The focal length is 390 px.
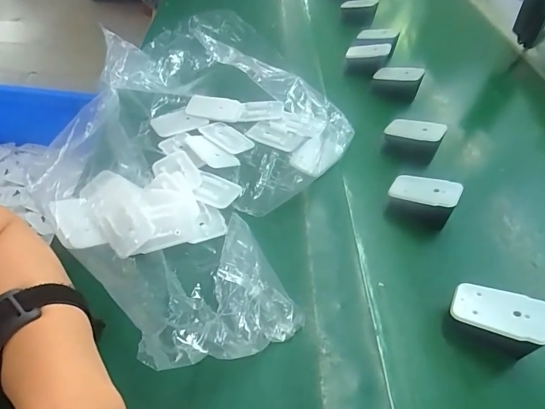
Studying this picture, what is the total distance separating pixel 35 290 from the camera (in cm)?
26.2

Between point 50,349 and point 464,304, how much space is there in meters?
0.313

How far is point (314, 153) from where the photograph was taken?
461 mm

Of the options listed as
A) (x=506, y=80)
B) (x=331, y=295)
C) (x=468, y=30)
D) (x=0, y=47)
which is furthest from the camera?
(x=0, y=47)

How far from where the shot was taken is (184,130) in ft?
1.599

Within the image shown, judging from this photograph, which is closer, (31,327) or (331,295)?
(31,327)

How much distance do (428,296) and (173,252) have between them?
24.2 cm

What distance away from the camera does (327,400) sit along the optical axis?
0.286 m

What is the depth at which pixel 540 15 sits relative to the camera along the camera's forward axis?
0.617 metres

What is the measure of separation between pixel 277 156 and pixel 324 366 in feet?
0.835

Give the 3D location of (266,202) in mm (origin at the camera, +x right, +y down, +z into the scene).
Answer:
(-7, -2, 424)

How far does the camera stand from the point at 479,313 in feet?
1.063

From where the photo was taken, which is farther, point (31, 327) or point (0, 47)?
point (0, 47)

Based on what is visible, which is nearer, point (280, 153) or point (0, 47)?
point (280, 153)

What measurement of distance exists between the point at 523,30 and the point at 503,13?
10.29 inches

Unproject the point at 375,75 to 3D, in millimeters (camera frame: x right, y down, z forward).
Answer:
(150, -189, 587)

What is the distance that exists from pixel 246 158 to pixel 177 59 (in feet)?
0.442

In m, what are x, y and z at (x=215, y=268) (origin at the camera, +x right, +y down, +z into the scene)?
(-0.053, 0.058, 0.356)

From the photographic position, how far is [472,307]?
0.330 meters

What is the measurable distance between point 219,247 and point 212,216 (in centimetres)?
3.9

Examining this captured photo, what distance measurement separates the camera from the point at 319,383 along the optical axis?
0.293 metres

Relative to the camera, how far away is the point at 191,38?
1.440 ft

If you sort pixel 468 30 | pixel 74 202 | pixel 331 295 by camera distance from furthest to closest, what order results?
pixel 468 30, pixel 74 202, pixel 331 295
